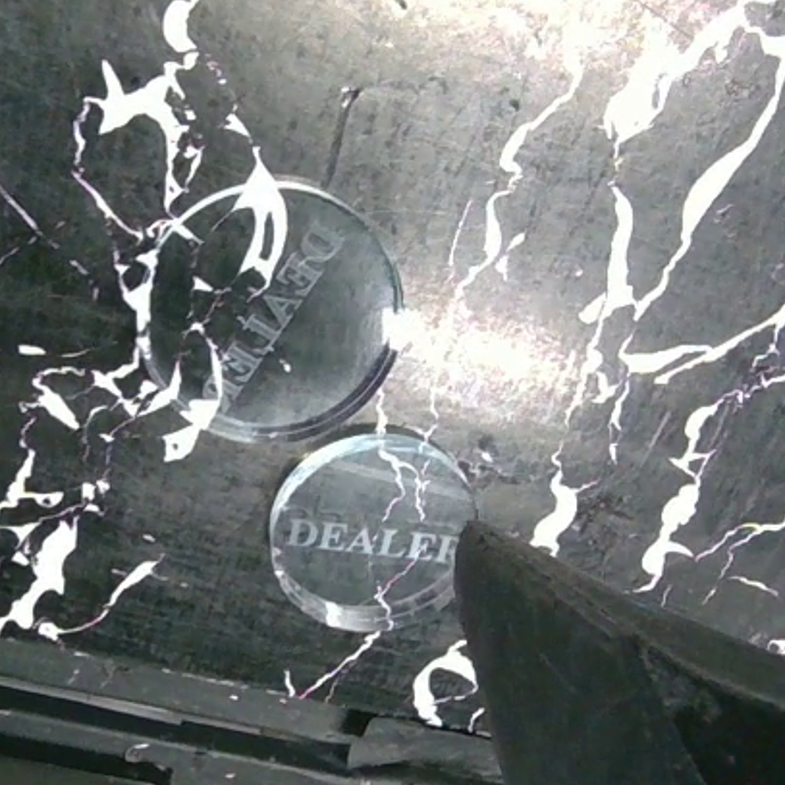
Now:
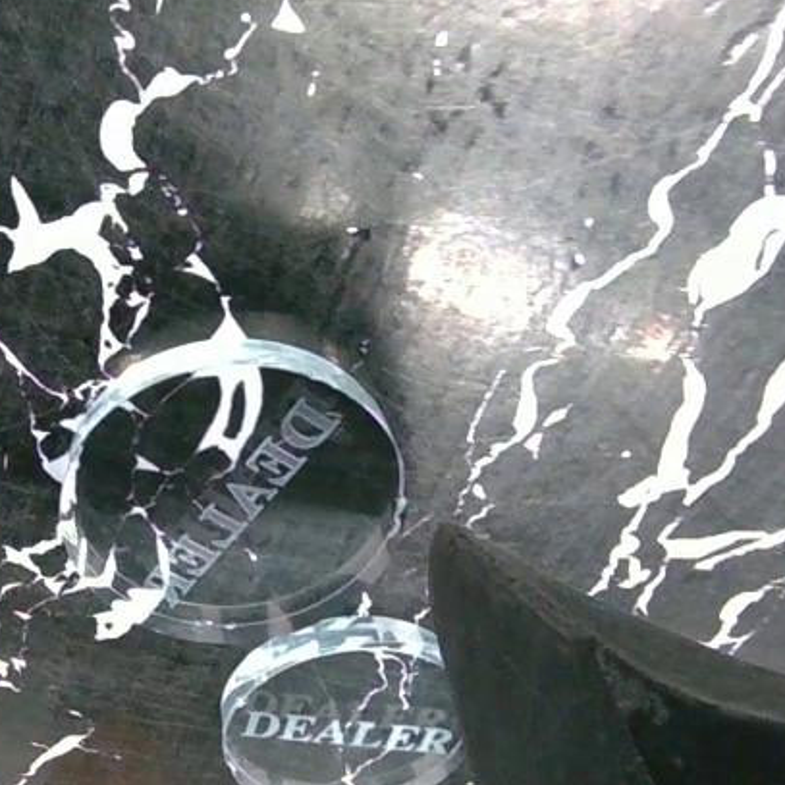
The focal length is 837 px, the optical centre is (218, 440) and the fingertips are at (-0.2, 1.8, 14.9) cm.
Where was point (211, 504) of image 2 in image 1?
[252, 315]
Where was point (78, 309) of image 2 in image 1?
[150, 161]
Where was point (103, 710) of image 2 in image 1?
[171, 535]
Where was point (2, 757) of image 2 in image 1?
[88, 585]
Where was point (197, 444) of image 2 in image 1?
[240, 266]
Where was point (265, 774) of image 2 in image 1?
[310, 598]
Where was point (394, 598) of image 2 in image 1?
[404, 408]
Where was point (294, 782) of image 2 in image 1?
[335, 604]
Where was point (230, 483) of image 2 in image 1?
[266, 295]
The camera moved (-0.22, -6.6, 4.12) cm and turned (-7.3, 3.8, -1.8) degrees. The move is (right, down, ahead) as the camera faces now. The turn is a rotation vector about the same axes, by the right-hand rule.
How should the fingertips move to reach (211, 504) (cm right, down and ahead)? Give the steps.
Match in image 1: (252, 315)
Lens distortion: small
Corrected for the turn = (252, 315) rotated by (7.3, -3.8, 1.8) degrees = (202, 204)
Disparity in y = 204 - 504 = -300 px
Pixels from centre = 204 - 440 = -236 px
Depth = (focal length * move down - pixels from centre * move ahead) / disparity = (837 * (-6.6) - (-236) * 4.12) / (-300) = (-5524.2 - (-972.32)) / (-300) = -4551.88 / (-300) = 15.2 cm
Right of the camera = (x - centre x) * depth / focal length = (211 - 218) * 15.2 / 837 = -0.1 cm
Down from the camera = (y - centre y) * depth / focal length = (504 - 440) * 15.2 / 837 = 1.2 cm
Offset = (right, down, depth) - fingertips = (-0.1, 1.2, 15.2) - (-0.2, 1.8, 14.9) = (0.1, -0.6, 0.3) cm
If I closed now, would that point be between the fingertips? maybe
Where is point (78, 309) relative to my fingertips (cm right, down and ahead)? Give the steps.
Match in image 1: (150, 161)
Lens distortion: small
Corrected for the turn = (150, 161) rotated by (7.3, -3.8, 1.8) degrees = (100, 31)
Disparity in y = 31 - 309 = -278 px
Pixels from centre = 31 - 440 = -409 px
Depth = (focal length * move down - pixels from centre * move ahead) / disparity = (837 * (-6.6) - (-409) * 4.12) / (-278) = (-5524.2 - (-1685.08)) / (-278) = -3839.12 / (-278) = 13.8 cm
Right of the camera = (x - centre x) * depth / focal length = (78 - 218) * 13.8 / 837 = -2.3 cm
Down from the camera = (y - centre y) * depth / focal length = (309 - 440) * 13.8 / 837 = -2.2 cm
Offset = (right, down, depth) - fingertips = (-2.3, -2.2, 13.8) - (-0.2, 1.8, 14.9) = (-2.1, -4.0, -1.1) cm
If I closed now, would that point be between the fingertips? no
